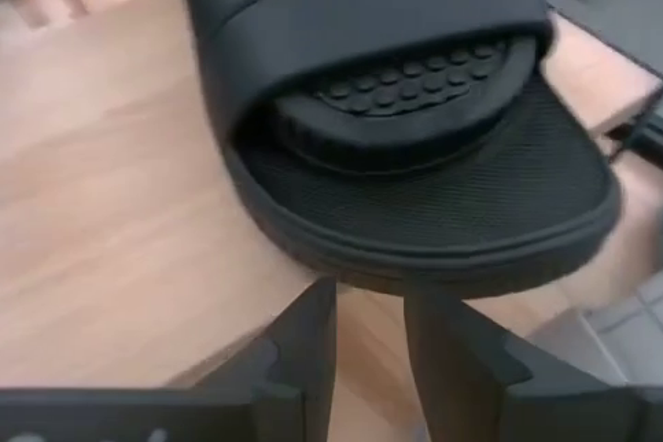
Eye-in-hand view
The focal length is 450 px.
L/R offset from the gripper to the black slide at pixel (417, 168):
right 13 millimeters
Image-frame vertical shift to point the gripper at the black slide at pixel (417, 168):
up
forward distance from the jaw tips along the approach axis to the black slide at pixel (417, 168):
30 millimeters
